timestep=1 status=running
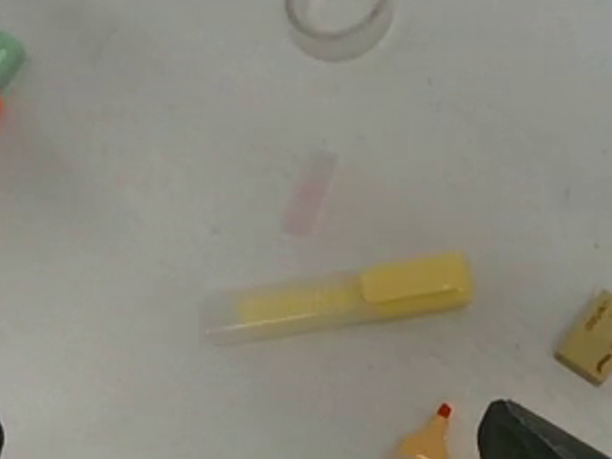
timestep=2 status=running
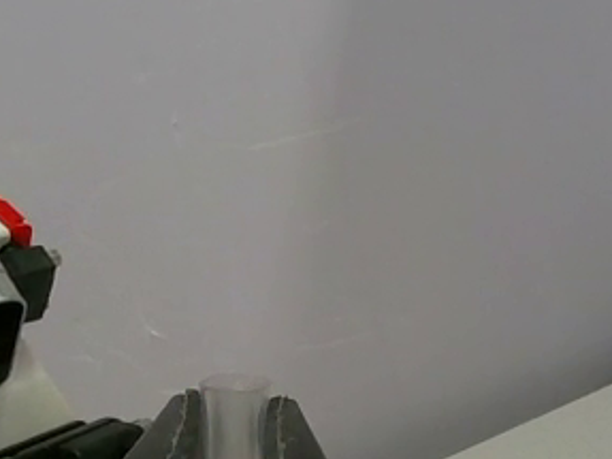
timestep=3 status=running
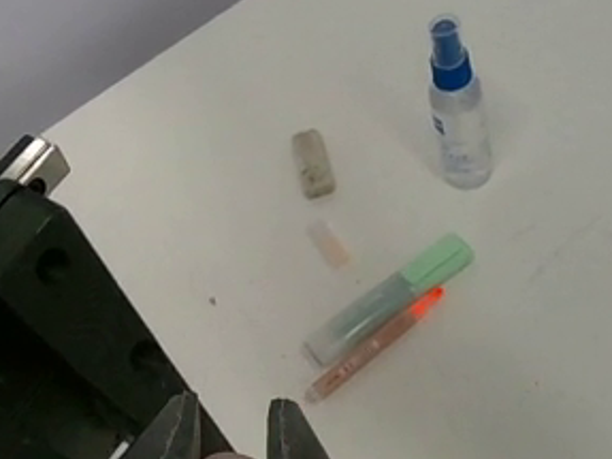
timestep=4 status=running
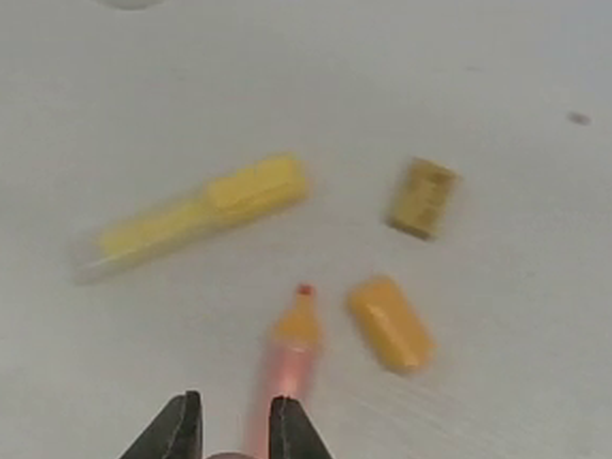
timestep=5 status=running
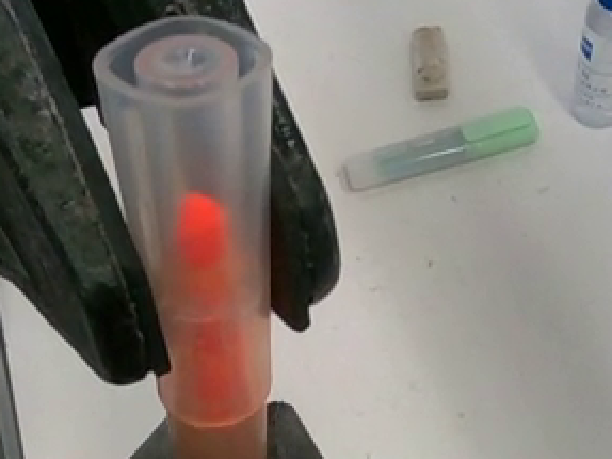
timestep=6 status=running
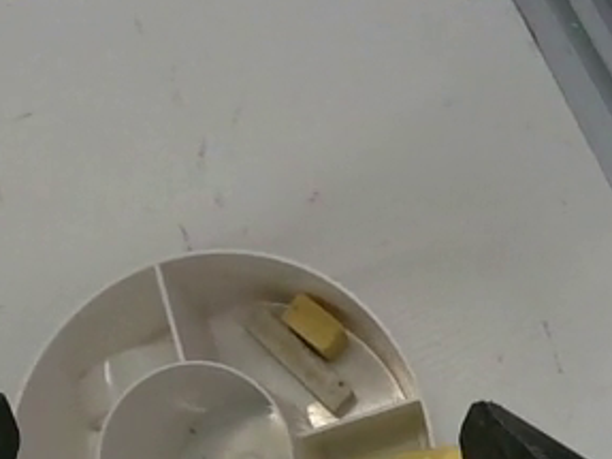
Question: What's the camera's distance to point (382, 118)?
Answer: 40.6 cm

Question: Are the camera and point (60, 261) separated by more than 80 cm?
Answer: No

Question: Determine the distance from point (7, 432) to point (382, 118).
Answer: 29.1 cm

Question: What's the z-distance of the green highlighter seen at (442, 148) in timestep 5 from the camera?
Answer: 52.5 cm

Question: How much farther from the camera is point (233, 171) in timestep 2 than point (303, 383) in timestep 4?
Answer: 33.2 cm

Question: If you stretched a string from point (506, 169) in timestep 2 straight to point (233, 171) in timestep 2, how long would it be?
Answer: 25.5 cm

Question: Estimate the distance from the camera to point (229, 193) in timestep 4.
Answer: 39.5 cm

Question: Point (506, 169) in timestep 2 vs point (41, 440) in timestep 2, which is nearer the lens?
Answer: Point (41, 440) in timestep 2

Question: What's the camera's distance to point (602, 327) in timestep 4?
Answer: 38.4 cm

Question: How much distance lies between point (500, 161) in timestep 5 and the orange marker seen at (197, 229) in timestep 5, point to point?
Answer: 47.6 cm

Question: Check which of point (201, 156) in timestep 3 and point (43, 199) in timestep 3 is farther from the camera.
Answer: Point (201, 156) in timestep 3

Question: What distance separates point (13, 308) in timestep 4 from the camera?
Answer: 40.1 cm

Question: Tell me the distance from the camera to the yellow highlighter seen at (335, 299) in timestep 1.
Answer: 36.0 cm

